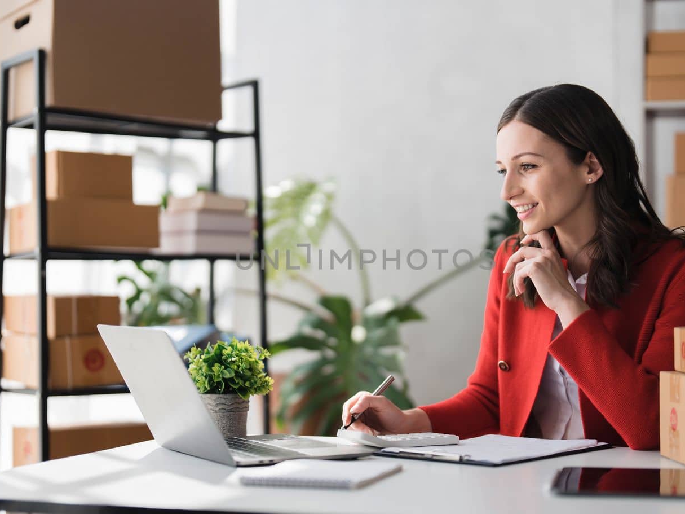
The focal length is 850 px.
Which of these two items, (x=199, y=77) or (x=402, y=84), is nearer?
(x=199, y=77)

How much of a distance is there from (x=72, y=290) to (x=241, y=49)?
5.17 ft

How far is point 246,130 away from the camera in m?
4.21

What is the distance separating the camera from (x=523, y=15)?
147 inches

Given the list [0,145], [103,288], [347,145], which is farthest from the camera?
[347,145]

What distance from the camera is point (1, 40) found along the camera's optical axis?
8.01 ft

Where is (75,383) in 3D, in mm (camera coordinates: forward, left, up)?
(2335, 727, -346)

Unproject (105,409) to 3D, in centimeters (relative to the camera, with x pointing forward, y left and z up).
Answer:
(338, 93, -60)

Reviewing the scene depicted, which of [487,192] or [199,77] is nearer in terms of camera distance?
[199,77]

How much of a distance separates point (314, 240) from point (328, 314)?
0.41 metres

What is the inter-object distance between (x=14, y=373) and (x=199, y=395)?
4.96 ft

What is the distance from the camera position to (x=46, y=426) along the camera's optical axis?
7.38 ft

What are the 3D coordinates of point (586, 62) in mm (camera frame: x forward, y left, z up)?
(3608, -1042, 829)

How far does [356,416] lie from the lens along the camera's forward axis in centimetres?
144

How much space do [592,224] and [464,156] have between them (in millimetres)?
2137

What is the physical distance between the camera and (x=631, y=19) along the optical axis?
11.3 feet

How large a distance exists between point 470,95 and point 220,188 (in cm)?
131

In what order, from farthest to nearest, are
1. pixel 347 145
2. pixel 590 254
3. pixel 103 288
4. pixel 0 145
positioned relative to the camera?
pixel 347 145, pixel 103 288, pixel 0 145, pixel 590 254

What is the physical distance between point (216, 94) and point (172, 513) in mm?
1821

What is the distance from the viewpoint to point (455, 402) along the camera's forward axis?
5.62 ft

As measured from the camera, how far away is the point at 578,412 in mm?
1645

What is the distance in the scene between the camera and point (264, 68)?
163 inches

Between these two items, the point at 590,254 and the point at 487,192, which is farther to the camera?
the point at 487,192
